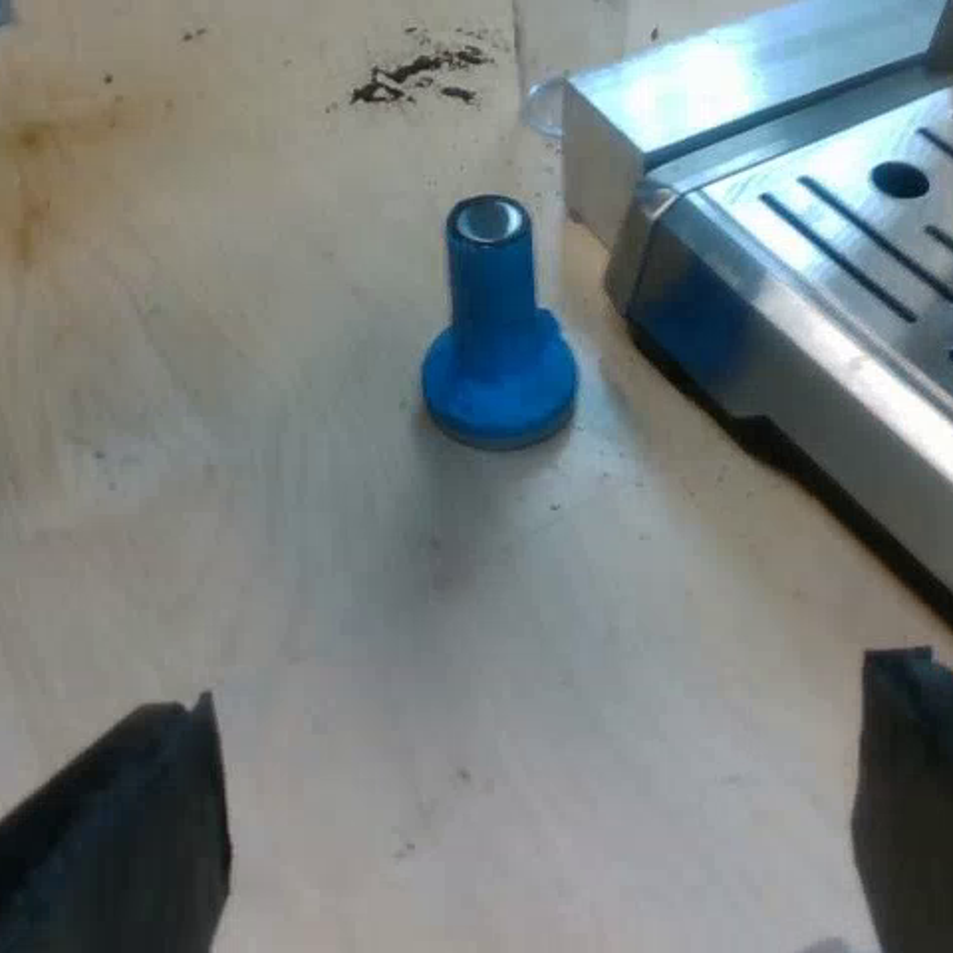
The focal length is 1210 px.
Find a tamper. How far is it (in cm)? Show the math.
Location: (499, 348)
Endpoints: (499, 195), (499, 449)
Apparent span = 449 − 195 = 254 px
True span ≈ 7.7 cm
Distance from the camera = focal length × true span / apparent span = 1210 × 7.7 / 254 = 36.7 cm
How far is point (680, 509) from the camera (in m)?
0.36
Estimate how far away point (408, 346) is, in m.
0.41
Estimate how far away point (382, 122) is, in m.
0.49
